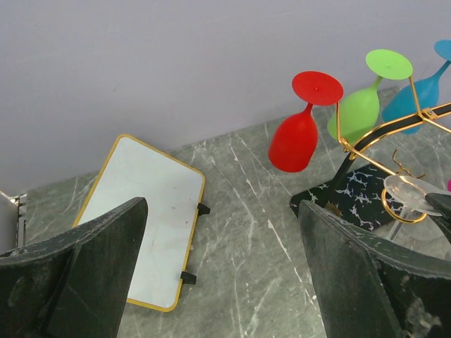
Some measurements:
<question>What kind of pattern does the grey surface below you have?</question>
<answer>Marble-like veins</answer>
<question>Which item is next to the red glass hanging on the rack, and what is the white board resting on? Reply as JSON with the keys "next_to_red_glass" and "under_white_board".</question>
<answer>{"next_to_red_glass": "green glass", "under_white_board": "grey marbled surface"}</answer>
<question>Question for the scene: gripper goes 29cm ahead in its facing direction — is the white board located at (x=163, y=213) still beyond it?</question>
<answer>no</answer>
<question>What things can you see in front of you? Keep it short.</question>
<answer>White board, coloured plastic wine glasses, gold-edged rack, grey marbled surface</answer>
